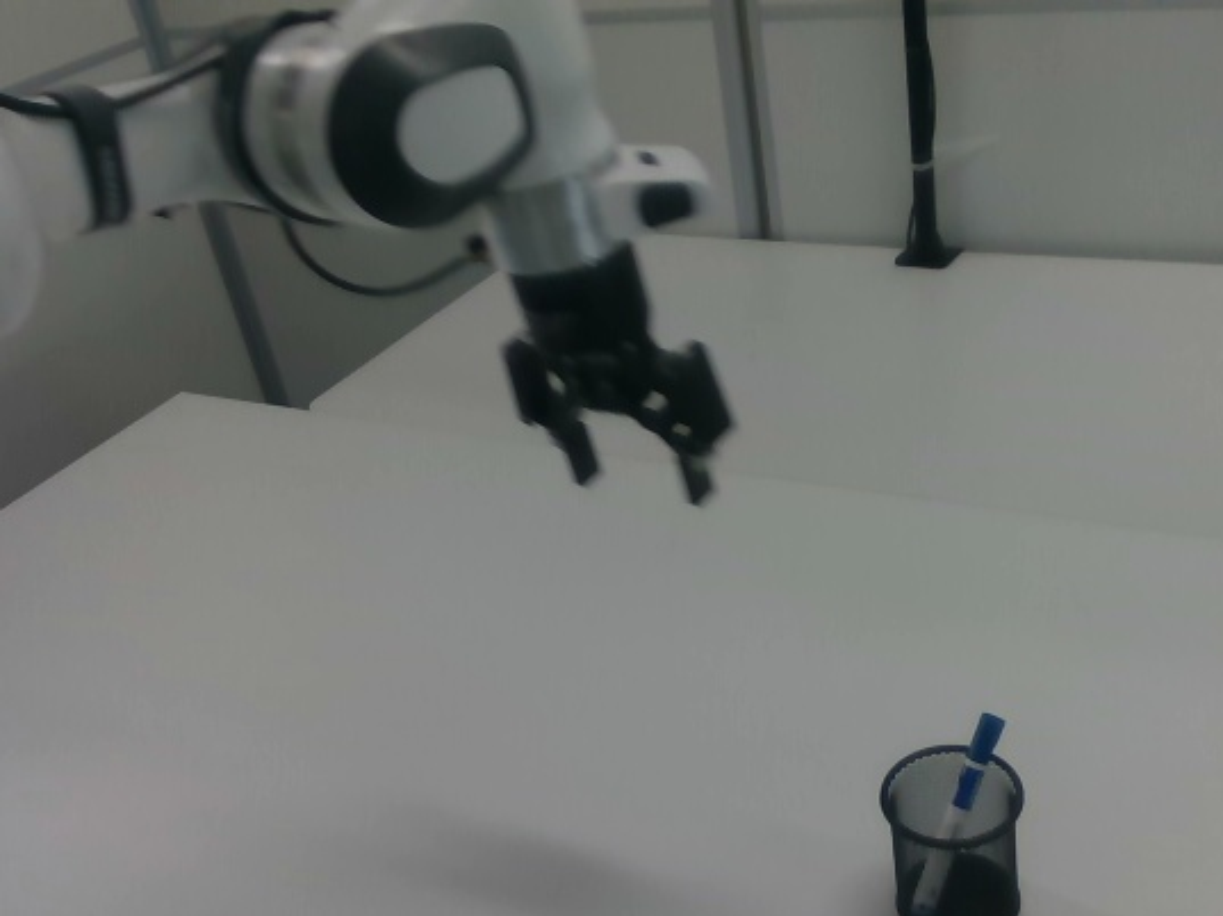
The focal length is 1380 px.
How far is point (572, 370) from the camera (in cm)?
82.7
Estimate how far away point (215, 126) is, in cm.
69.4
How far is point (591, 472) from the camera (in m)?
0.91
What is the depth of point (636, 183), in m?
0.75
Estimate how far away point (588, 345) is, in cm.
78.4
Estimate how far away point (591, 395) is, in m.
0.84
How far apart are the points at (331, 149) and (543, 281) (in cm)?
16.2
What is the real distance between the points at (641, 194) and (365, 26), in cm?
16.8
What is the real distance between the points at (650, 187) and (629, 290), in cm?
6.2
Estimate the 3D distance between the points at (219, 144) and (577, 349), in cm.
21.3
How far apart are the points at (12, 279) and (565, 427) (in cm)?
39.0
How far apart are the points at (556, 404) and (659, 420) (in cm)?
7.6
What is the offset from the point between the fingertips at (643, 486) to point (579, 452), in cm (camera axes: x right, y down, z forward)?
-4.2, -2.3, 1.2
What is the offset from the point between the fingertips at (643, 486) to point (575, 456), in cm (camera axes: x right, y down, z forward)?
-4.5, -1.9, 0.9
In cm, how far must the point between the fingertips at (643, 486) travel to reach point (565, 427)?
6.2
